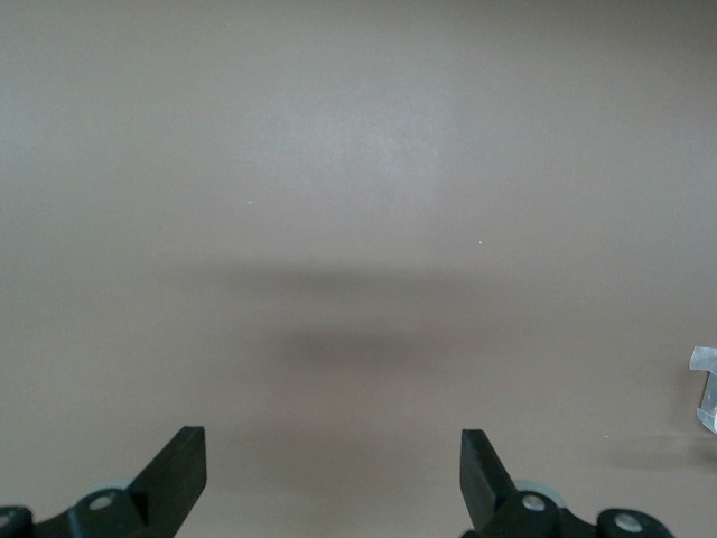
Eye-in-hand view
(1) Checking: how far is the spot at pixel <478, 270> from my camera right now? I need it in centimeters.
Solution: 52.1
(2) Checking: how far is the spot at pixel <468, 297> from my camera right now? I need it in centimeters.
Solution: 52.7
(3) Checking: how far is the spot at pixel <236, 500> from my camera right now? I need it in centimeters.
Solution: 57.3
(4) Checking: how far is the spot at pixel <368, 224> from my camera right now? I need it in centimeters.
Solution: 51.0
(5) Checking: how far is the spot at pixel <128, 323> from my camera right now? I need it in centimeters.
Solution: 52.7
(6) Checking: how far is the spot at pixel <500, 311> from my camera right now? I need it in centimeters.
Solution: 53.0
